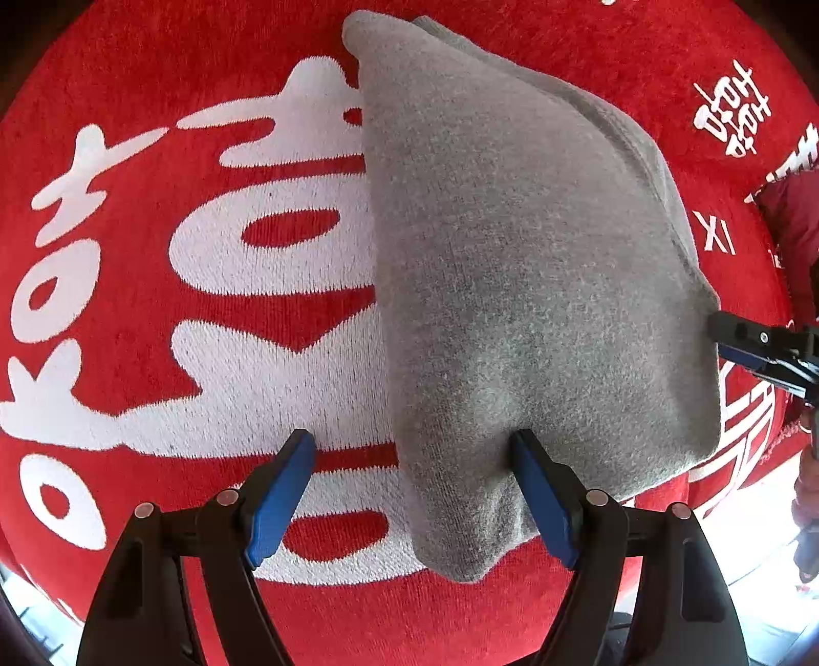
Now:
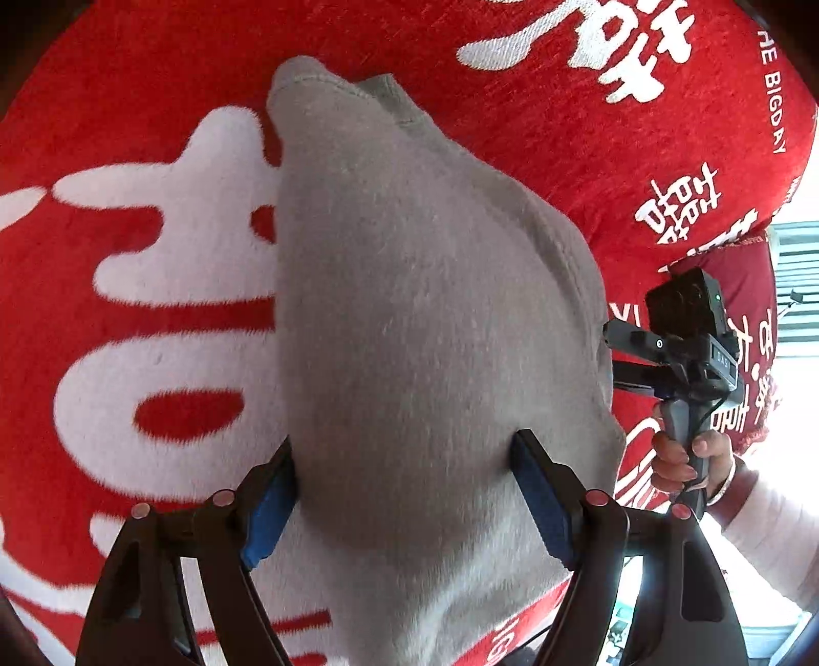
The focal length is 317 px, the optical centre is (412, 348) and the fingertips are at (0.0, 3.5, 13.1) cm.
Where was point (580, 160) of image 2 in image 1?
[612, 66]
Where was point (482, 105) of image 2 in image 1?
[504, 26]
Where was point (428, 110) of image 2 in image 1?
[465, 36]
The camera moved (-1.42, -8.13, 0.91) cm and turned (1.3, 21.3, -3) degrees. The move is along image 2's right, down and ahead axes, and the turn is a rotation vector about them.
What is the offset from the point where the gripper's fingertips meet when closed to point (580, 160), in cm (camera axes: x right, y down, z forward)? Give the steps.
Match in image 1: (612, 66)
Lens distortion: too large to triangulate
Estimated depth ≈ 19.3 cm
Right of the camera ≈ 13.4 cm
Down from the camera ≈ -15.0 cm
Offset = (right, down, depth) − fingertips = (13.4, -15.0, 19.3) − (0.0, 3.5, 13.1) = (13.4, -18.5, 6.2) cm
Between the fingers? no
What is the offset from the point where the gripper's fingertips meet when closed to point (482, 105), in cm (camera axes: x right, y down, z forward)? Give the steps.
Match in image 1: (504, 26)
Lens distortion: too large to triangulate
Estimated depth ≈ 13.8 cm
Right of the camera ≈ 4.0 cm
Down from the camera ≈ -13.9 cm
Offset = (right, down, depth) − fingertips = (4.0, -13.9, 13.8) − (0.0, 3.5, 13.1) = (4.0, -17.4, 0.7) cm
Between the fingers? no
